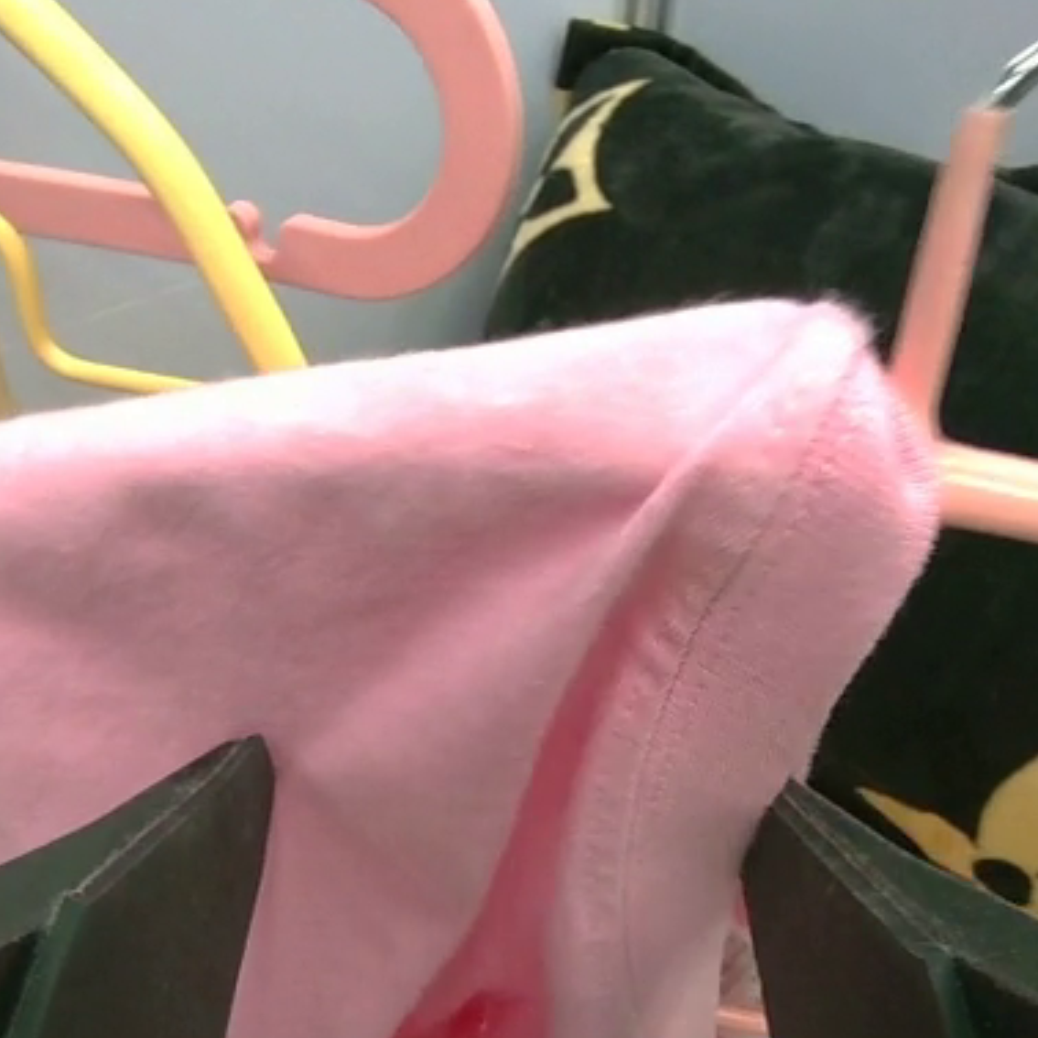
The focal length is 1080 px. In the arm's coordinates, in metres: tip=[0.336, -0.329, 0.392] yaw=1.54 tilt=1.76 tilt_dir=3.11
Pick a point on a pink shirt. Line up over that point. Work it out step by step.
Pink shirt: pixel (539, 600)
Where the gripper would land: (500, 783)
Gap right in the image ~ 0.004 m
Gap up in the image ~ -0.009 m (measured parallel to the ground, though from here the point appears above the landing spot)
Image right, in the arm's axes = (cos(yaw), sin(yaw)) = (cos(1.54), sin(1.54)) = (0.031, 1.000)
Image up, in the arm's axes = (-sin(yaw), cos(yaw)) = (-1.000, 0.031)
Move = gap right * image right + gap up * image up = 0.004 * (0.031, 1.000) + (-0.009) * (-1.000, 0.031) = (0.009, 0.004) m
Target = tip + move = (0.336, -0.329) + (0.009, 0.004) = (0.345, -0.325) m
Distance to move = sqrt(0.009**2 + 0.004**2) = 0.010 m
Lined up before the move (within 0.02 m)? 0.010 < 0.02, so yes
